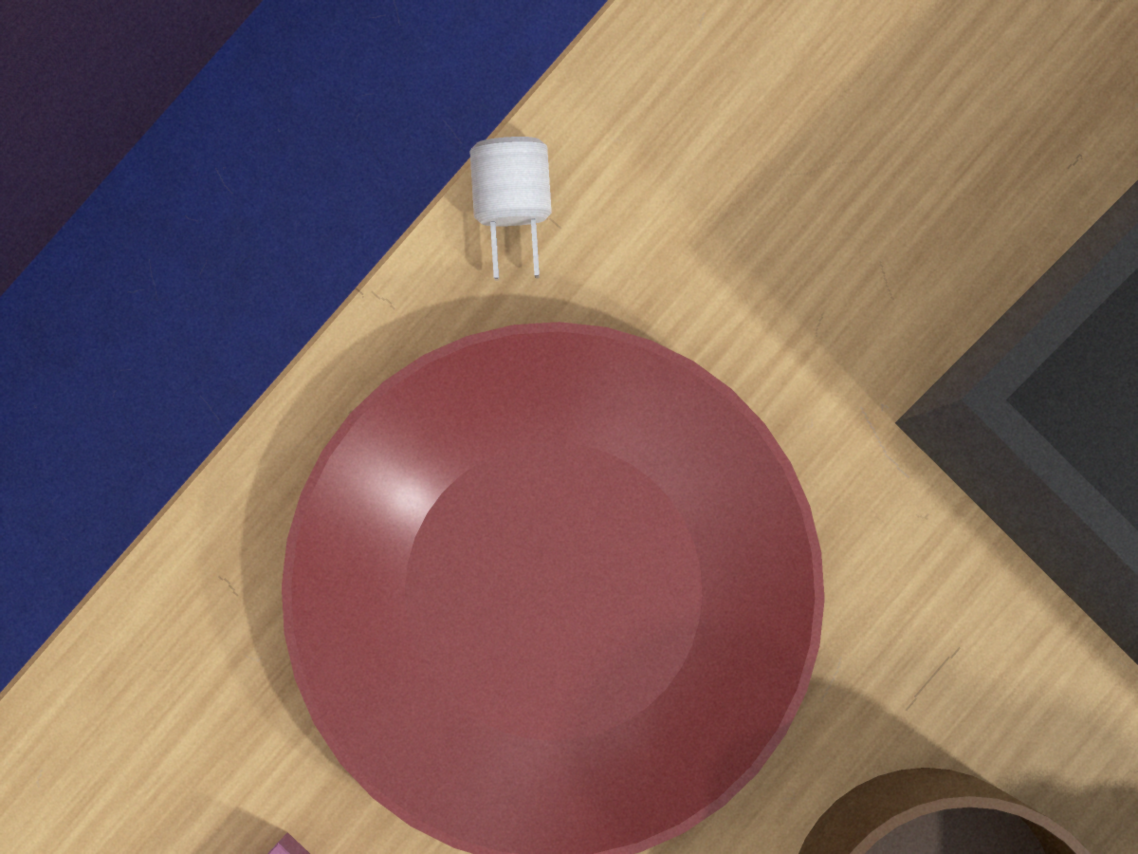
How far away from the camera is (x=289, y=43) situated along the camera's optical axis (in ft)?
5.178

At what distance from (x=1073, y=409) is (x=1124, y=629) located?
75 mm

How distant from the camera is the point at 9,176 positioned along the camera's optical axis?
1399 millimetres

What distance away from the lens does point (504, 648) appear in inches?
27.51

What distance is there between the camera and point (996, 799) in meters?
0.623

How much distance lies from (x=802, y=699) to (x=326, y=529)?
0.510 ft

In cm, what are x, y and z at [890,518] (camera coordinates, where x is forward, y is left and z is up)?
(70.5, -10.2, -2.9)

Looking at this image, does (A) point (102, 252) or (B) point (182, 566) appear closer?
(B) point (182, 566)

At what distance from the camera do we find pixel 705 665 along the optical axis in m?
0.695

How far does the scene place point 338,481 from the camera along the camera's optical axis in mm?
684

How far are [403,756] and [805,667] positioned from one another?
0.416 ft

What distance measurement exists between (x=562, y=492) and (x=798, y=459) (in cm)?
7.6

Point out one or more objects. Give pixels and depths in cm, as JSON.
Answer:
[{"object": "plug", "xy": [510, 187], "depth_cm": 68.5}]

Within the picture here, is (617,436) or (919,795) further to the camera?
(617,436)

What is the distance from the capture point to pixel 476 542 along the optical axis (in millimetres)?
700

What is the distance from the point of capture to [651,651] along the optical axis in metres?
0.699

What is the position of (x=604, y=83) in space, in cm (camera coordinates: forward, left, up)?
(71.2, -1.1, 11.0)

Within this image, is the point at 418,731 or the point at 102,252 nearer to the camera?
the point at 418,731
